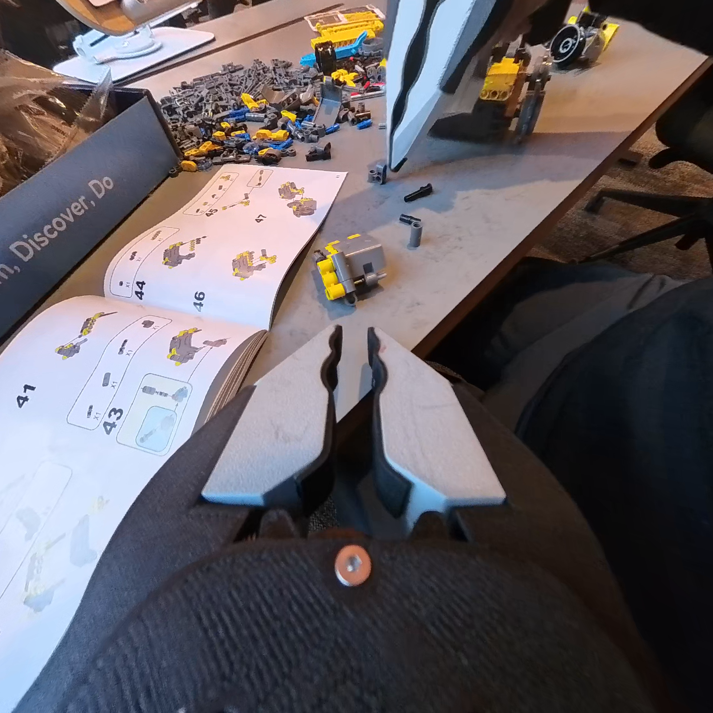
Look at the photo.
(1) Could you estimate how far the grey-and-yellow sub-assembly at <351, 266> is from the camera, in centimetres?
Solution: Depth: 18.2 centimetres.
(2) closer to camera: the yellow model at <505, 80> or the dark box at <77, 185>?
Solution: That's the dark box.
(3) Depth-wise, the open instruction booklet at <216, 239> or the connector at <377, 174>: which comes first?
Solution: The open instruction booklet is closer.
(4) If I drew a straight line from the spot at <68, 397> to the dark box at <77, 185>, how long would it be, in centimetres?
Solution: Estimated: 16.9 centimetres.
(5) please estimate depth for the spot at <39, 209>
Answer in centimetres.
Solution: Maybe 19.9 centimetres.
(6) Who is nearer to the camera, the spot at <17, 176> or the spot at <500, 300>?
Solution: The spot at <17, 176>, I think.
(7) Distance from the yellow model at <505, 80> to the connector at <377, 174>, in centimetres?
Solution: That's roughly 12.9 centimetres.
